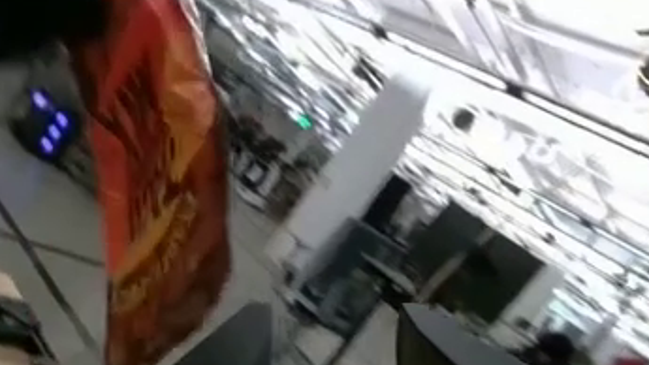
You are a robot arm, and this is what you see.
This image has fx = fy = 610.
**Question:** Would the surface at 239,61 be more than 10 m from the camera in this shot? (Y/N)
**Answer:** N.

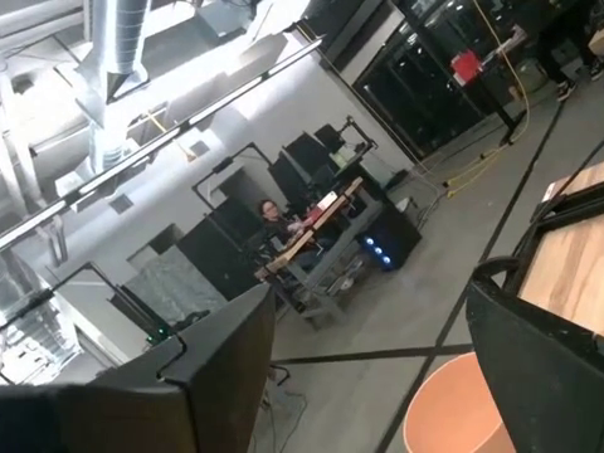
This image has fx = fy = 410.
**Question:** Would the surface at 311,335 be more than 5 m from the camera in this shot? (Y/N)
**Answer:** N.

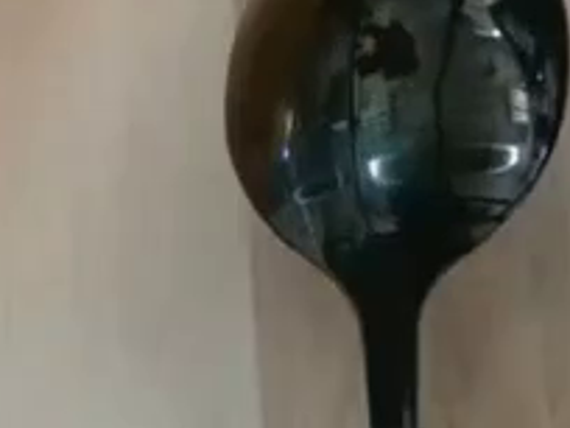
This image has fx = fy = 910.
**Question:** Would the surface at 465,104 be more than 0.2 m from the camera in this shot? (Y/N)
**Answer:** N.

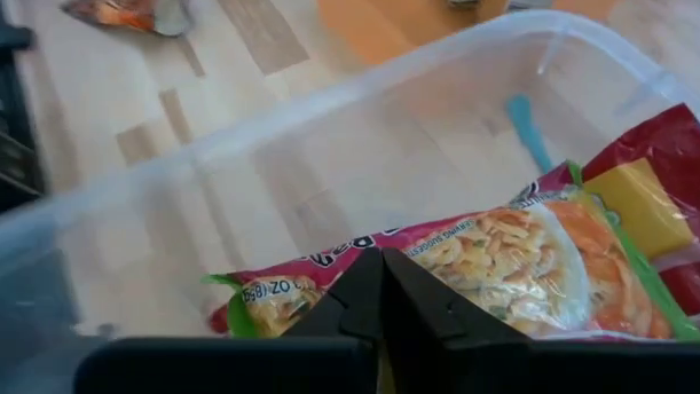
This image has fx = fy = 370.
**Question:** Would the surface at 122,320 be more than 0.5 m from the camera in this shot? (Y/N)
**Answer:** N.

